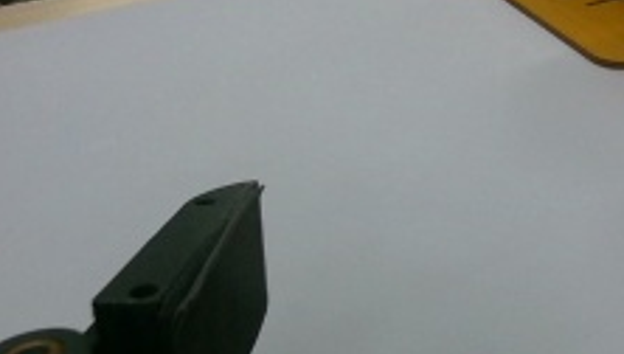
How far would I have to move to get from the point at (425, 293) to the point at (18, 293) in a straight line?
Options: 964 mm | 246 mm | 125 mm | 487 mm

125 mm

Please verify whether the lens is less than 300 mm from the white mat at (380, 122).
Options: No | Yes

Yes

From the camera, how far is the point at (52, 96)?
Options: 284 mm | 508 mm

284 mm

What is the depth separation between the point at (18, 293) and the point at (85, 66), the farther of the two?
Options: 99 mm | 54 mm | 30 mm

99 mm

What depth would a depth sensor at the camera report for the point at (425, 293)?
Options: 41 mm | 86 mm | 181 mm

181 mm

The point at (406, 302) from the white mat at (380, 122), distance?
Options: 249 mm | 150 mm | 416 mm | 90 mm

90 mm

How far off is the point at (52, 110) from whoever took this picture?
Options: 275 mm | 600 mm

275 mm

